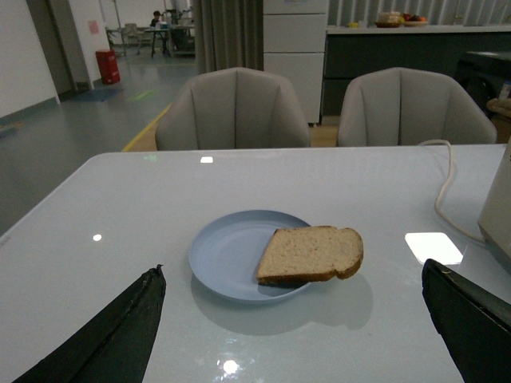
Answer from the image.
the pale blue plate at 227,247 lateral side vs the fingertips ... left
forward distance from the jaw tips along the approach axis to the pale blue plate at 227,247 ... 314 mm
